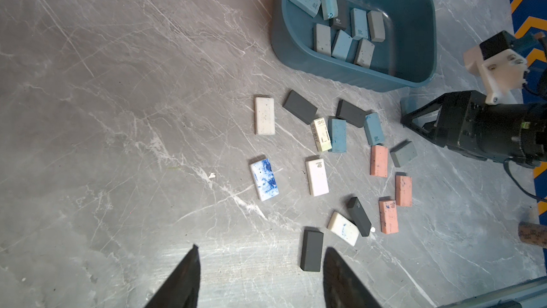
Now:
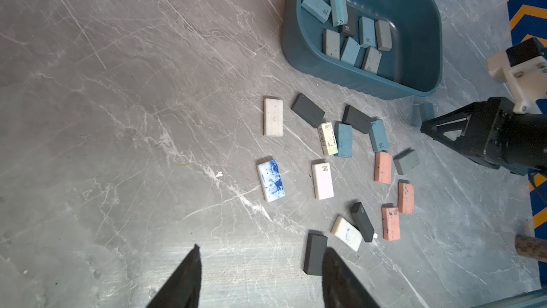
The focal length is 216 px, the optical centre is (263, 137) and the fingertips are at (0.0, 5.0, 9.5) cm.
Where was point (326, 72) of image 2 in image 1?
[316, 68]
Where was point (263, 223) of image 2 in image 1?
[258, 222]
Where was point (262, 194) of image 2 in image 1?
[255, 193]
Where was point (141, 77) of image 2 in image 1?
[129, 83]
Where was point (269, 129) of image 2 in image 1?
[261, 127]
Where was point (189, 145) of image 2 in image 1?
[180, 148]
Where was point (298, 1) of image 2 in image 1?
out of view
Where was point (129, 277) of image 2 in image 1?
[126, 281]
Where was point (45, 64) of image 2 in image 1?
[33, 75]
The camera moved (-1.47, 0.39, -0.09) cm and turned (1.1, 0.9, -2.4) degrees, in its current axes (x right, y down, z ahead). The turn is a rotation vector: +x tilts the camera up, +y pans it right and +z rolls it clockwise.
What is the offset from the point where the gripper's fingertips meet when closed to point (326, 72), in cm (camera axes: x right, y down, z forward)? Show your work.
Same point in image 1: (316, 68)
Lens distortion: small
Corrected for the turn = (316, 68) rotated by (-1.1, -0.9, 2.4) degrees = (315, 75)
Parallax in x = 315 − 326 = -11 px
Pixels from centre = 315 − 263 = 52 px
Depth = (focal length × move right − pixels from centre × move ahead) ÷ parallax = (216 × (-1.47) − 52 × (-0.09)) ÷ (-11) = (-317.52 − (-4.68)) ÷ (-11) = -312.84 ÷ (-11) = 28.4 cm
Right of the camera ≈ 8.3 cm
Down from the camera ≈ -8.1 cm
From the fingertips = (right, down, depth) − fingertips = (8.3, -8.1, 28.4) − (0.0, 5.0, 9.5) = (8.3, -13.1, 18.9) cm
Between the fingers? no
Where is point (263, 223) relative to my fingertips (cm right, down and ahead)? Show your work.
Same point in image 1: (258, 222)
Lens distortion: small
Corrected for the turn = (258, 222) rotated by (-1.1, -0.9, 2.4) degrees = (251, 227)
Parallax in x = 251 − 263 = -12 px
Pixels from centre = 251 − 263 = -12 px
Depth = (focal length × move right − pixels from centre × move ahead) ÷ parallax = (216 × (-1.47) − (-12) × (-0.09)) ÷ (-12) = (-317.52 − 1.08) ÷ (-12) = -318.6 ÷ (-12) = 26.6 cm
Right of the camera ≈ 0.0 cm
Down from the camera ≈ 9.9 cm
From the fingertips = (right, down, depth) − fingertips = (0.0, 9.9, 26.6) − (0.0, 5.0, 9.5) = (0.0, 4.9, 17.1) cm
Between the fingers? no
